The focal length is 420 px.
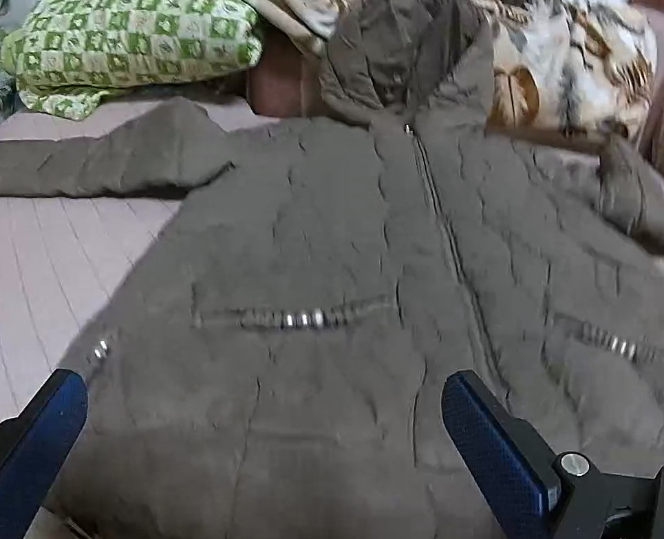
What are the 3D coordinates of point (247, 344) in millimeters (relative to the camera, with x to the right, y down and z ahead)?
(-52, 47, 259)

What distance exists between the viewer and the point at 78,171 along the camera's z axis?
44.7 cm

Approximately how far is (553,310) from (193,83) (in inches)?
27.79

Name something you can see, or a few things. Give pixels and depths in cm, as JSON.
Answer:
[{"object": "green checked pillow", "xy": [131, 31], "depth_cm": 55.6}, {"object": "grey-brown quilted hooded jacket", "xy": [336, 271], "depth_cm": 31.6}, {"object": "crumpled patterned blanket", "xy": [510, 25], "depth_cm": 66.1}]

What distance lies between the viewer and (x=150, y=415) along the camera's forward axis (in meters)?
0.20

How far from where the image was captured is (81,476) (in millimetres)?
166

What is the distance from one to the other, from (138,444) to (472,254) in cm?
29.9

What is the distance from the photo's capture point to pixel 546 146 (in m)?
0.71

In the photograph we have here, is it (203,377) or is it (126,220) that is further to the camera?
(126,220)

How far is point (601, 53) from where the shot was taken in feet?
2.27

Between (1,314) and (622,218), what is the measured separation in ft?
2.13

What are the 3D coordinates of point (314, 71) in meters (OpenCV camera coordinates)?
(-0.023, -0.340, 0.674)

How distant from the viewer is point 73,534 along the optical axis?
17.0cm

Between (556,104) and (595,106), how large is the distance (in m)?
0.10

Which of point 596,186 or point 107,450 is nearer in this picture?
point 107,450

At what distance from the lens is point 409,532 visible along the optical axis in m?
0.17

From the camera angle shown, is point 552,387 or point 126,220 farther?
point 126,220

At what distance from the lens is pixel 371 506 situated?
0.18 m
